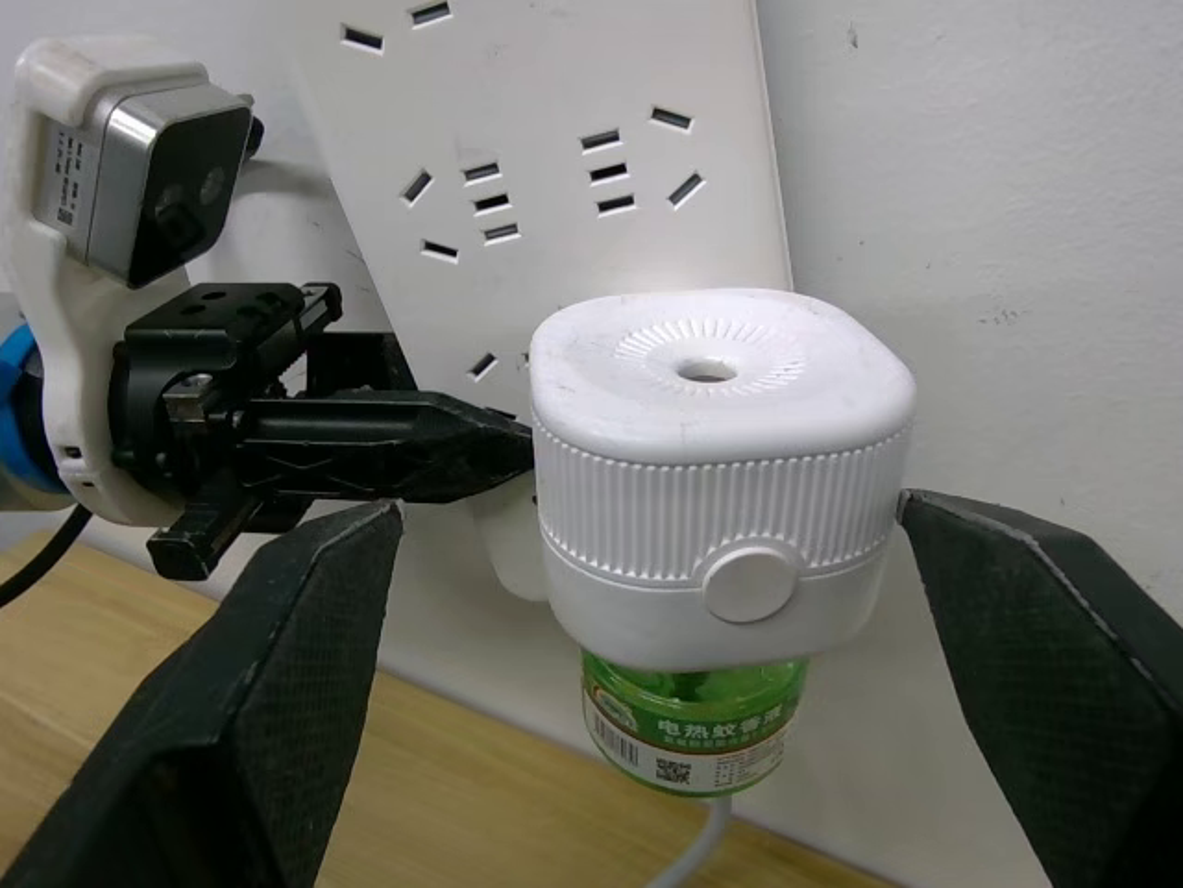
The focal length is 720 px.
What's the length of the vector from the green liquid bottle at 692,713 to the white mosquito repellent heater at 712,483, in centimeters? That's roughly 5.4 centimeters.
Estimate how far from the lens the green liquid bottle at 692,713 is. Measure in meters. The depth is 0.125 meters.
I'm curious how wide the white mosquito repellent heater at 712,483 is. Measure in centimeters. About 5.1 centimeters, judging by the image.
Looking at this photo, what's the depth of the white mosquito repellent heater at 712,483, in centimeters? Roughly 9.1 centimeters from the viewpoint.
